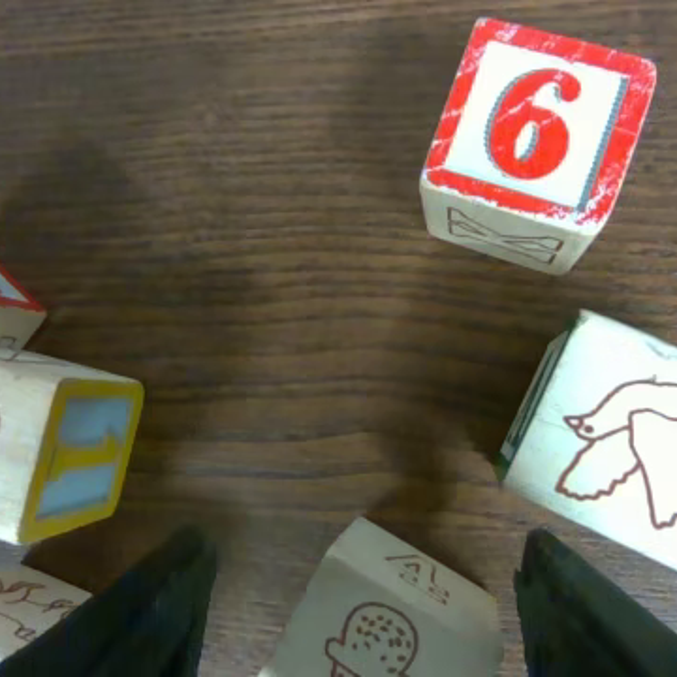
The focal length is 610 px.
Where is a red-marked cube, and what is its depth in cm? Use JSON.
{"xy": [531, 151], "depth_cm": 9.5}
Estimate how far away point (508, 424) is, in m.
0.121
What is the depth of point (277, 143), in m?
0.136
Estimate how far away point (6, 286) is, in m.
0.134
